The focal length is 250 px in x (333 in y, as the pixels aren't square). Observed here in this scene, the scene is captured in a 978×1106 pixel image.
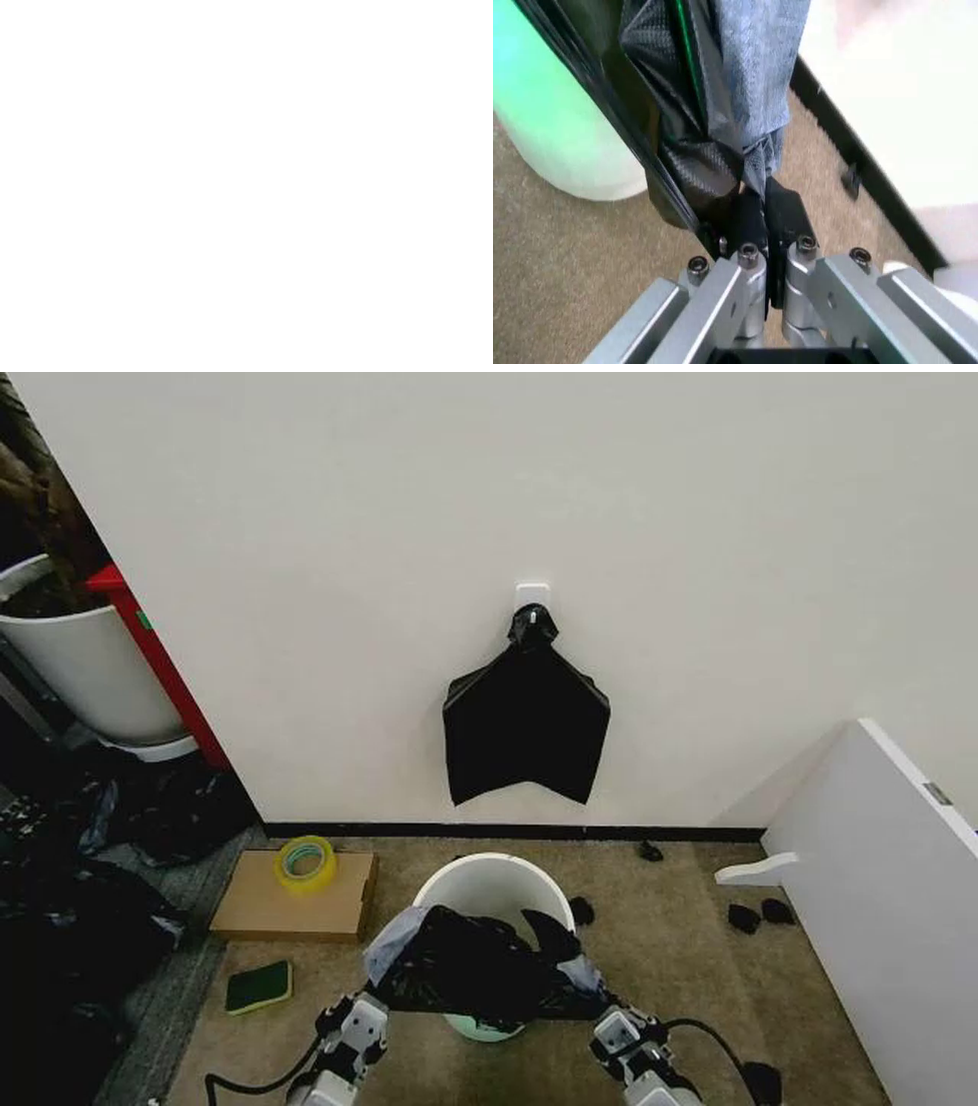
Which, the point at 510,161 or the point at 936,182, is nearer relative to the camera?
the point at 510,161

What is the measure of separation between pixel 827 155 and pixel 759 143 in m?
0.458

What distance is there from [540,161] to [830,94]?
0.489 m

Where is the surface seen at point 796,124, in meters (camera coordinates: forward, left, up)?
(0.507, -0.132, 0.093)

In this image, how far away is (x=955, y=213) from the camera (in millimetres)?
493

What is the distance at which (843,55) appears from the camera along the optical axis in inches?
18.02

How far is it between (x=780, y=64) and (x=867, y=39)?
419 mm

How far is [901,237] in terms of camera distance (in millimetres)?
582

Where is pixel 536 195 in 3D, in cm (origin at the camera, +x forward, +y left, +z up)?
(26.7, 21.5, -0.9)

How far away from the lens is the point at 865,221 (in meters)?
0.530

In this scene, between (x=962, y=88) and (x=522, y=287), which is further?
(x=962, y=88)

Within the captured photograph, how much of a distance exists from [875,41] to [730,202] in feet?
1.438

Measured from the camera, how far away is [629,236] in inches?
12.00

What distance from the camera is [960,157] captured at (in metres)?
0.439

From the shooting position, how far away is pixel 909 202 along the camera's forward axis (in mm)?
534

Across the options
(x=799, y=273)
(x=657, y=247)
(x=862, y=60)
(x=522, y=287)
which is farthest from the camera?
(x=862, y=60)

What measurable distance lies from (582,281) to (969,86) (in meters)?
0.586

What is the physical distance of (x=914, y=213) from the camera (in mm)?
540

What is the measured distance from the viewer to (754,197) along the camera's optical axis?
11.9 cm

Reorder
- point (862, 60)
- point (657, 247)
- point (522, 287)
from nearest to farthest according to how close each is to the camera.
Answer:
1. point (522, 287)
2. point (657, 247)
3. point (862, 60)

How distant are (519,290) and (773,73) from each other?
290 millimetres

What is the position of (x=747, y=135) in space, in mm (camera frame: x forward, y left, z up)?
(107, -7, 16)

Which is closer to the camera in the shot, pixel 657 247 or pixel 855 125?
pixel 657 247
